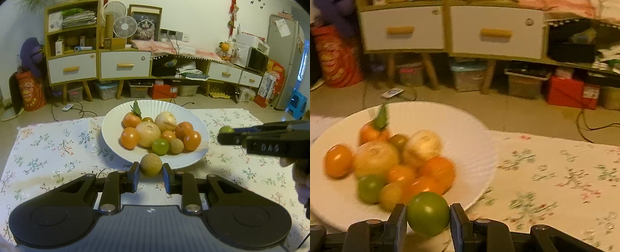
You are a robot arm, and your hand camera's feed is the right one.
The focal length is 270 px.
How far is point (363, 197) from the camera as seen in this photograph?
0.772 feet

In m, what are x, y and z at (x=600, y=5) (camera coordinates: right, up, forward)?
(0.551, 0.480, 0.875)

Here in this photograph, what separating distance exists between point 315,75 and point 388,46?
52.2cm

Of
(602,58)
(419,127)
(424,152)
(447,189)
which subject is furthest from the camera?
(602,58)

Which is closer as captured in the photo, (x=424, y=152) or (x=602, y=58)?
(x=424, y=152)

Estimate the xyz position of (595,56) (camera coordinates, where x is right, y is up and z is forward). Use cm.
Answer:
(53.2, 28.2, 95.3)

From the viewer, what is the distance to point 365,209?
0.751 feet

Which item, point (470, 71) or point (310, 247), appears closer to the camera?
point (310, 247)

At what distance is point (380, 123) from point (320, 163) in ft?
0.277

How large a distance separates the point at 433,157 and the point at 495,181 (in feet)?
0.264

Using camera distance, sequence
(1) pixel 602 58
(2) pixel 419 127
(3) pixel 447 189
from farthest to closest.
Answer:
1. (1) pixel 602 58
2. (2) pixel 419 127
3. (3) pixel 447 189

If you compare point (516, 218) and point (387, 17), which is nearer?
point (516, 218)

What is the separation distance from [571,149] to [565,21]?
752mm

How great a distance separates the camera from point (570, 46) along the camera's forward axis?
941mm

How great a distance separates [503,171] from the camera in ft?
0.990

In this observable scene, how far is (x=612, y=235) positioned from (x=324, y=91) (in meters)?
1.410

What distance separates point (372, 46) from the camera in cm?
110.3

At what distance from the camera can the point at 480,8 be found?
94.5 centimetres

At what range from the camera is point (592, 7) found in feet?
2.875

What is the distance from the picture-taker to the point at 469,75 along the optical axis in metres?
1.152

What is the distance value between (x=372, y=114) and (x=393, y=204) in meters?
0.160

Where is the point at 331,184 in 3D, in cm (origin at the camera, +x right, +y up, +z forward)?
(-13.9, -6.0, 24.9)

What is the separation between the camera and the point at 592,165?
1.016 feet
